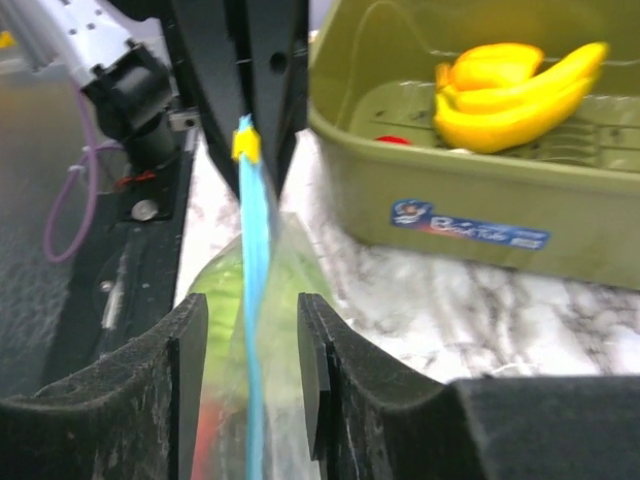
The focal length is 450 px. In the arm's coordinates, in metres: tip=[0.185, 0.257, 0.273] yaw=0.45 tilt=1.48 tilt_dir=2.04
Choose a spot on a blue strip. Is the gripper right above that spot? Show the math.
Blue strip: at (254, 196)
Where the gripper would land: (314, 448)
Offset right in the image ≈ -0.003 m
Offset up in the image ≈ 0.055 m
Image right, in the arm's axes = (cos(yaw), sin(yaw)) = (cos(0.45), sin(0.45)) = (0.900, 0.435)
Image up, in the arm's axes = (-sin(yaw), cos(yaw)) = (-0.435, 0.900)
Move = offset right × image right + offset up × image up = -0.003 × (0.900, 0.435) + 0.055 × (-0.435, 0.900) = (-0.027, 0.048) m
Target = tip + move = (0.185, 0.257) + (-0.027, 0.048) = (0.158, 0.305) m
Length of the move = √((-0.027)² + 0.048²) = 0.055 m
Lined up (within 0.02 m)? 0.055 ≥ 0.02, so no
